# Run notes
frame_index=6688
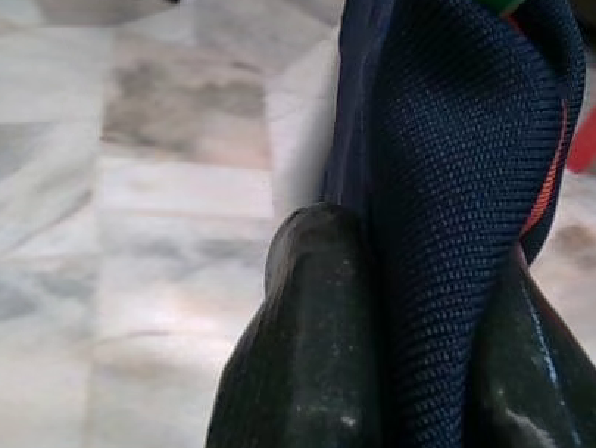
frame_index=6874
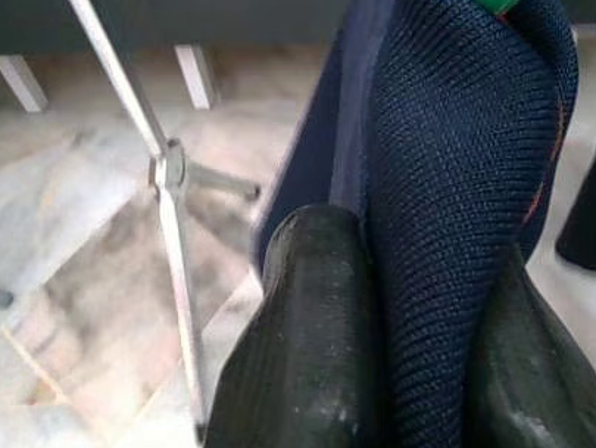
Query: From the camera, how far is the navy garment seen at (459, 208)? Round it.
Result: 6 cm
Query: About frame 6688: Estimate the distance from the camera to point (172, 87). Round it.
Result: 116 cm
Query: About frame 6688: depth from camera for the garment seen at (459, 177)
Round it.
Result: 6 cm
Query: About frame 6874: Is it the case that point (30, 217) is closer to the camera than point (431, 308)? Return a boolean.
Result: false
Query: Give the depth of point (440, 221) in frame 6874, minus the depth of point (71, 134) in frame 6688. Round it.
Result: -101 cm
